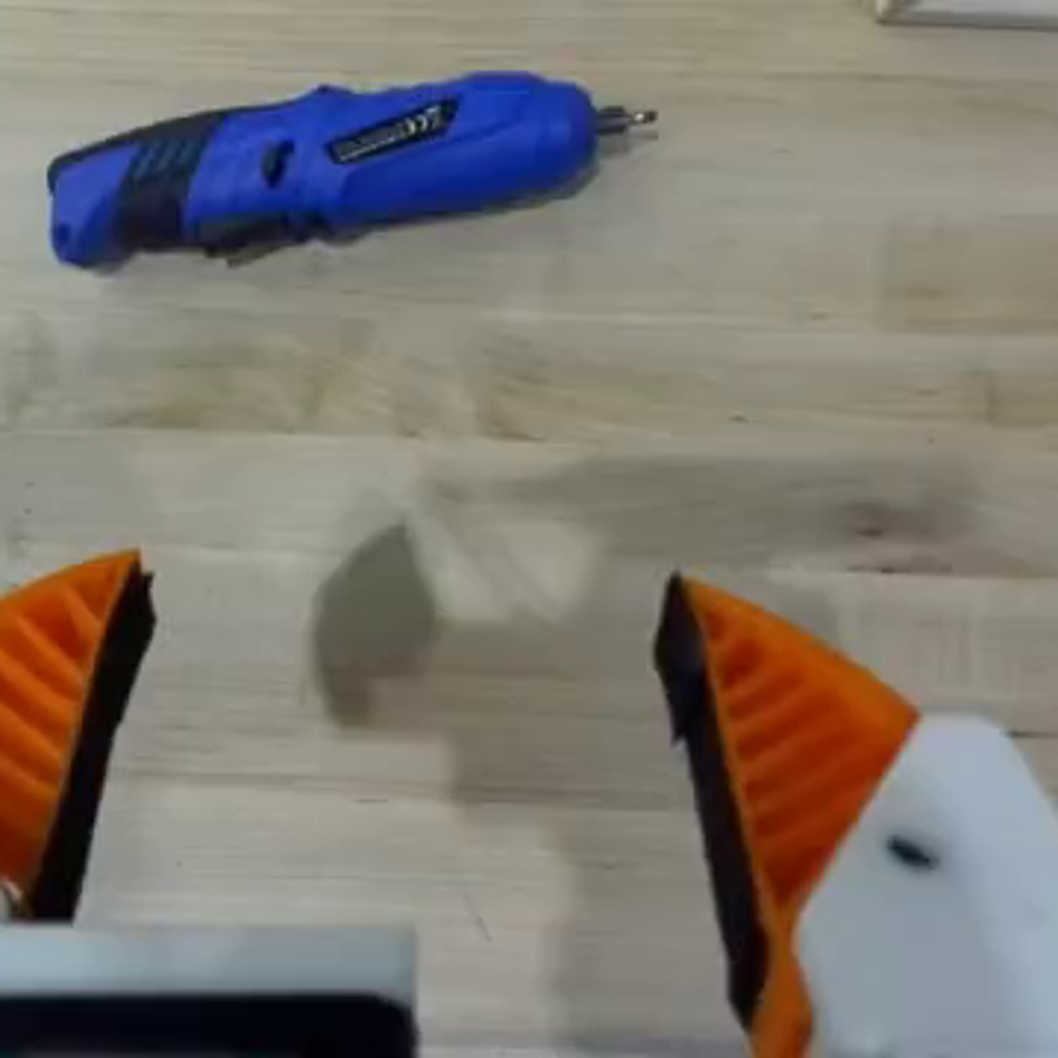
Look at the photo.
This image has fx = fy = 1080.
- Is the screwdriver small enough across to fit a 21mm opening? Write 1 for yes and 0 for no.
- 0
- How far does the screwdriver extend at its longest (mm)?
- 224mm.
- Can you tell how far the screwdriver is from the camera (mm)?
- 387mm.
